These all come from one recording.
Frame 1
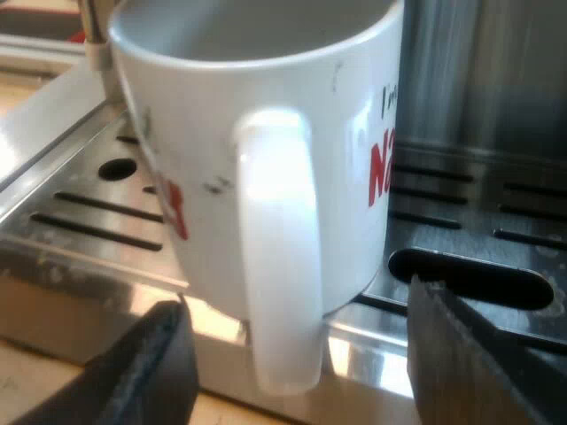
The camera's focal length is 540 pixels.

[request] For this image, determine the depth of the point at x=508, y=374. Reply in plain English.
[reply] The depth of the point at x=508, y=374 is 8.4 centimetres.
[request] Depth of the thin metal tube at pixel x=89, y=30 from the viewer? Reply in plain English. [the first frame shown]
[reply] The distance between the lens and the thin metal tube at pixel x=89, y=30 is 27.1 centimetres.
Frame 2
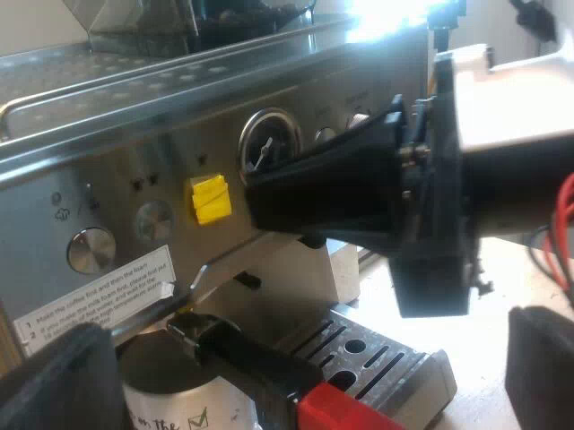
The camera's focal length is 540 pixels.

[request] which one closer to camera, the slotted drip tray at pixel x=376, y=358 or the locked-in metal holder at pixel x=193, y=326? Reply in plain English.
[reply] Checking the slotted drip tray at pixel x=376, y=358 against the locked-in metal holder at pixel x=193, y=326, the one with less depth is the locked-in metal holder.
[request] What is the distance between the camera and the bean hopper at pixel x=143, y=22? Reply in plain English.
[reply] The bean hopper at pixel x=143, y=22 has a depth from the camera of 32.9 centimetres.
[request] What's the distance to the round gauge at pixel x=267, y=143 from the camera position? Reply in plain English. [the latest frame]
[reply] The estimated depth of the round gauge at pixel x=267, y=143 from the camera is 28.3 centimetres.
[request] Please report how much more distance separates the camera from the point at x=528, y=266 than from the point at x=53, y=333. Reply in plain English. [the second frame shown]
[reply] From the camera, the point at x=528, y=266 is more distant than the point at x=53, y=333 by 43.8 centimetres.
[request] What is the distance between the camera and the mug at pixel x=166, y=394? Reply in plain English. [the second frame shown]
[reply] The camera is separated from the mug at pixel x=166, y=394 by 31.2 centimetres.
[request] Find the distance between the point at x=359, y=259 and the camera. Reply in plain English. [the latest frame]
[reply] The estimated depth of the point at x=359, y=259 from the camera is 68.6 centimetres.
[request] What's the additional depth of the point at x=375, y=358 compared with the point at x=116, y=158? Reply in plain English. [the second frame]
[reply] Compared with the point at x=116, y=158, the point at x=375, y=358 is farther from the lens by 23.5 centimetres.
